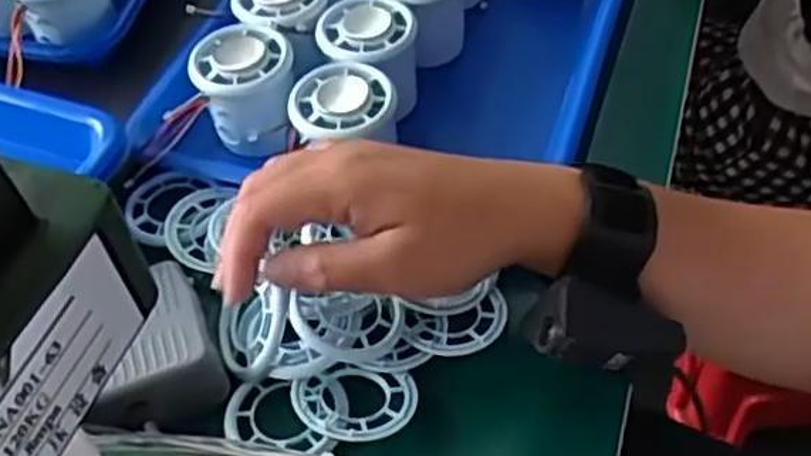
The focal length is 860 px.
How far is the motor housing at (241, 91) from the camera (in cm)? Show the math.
Endpoints: (241, 24), (241, 156)
True size ≈ 7.4 cm
Size in pixels = 156 - 24 = 132 px
Depth = focal length * true size / size in pixels = 860 * 7.4 / 132 = 48.2 cm
